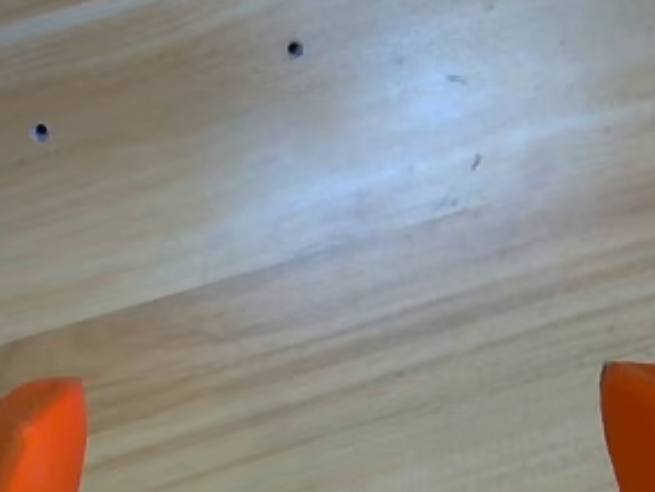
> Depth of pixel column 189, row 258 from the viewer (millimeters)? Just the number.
239
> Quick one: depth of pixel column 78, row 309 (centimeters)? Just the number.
23.8
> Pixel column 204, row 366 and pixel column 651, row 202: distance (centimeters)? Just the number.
13.8
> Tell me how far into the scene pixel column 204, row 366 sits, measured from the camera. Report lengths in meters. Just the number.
0.250
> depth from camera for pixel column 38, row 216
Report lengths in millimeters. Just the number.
228
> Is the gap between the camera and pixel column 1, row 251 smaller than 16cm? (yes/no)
No.
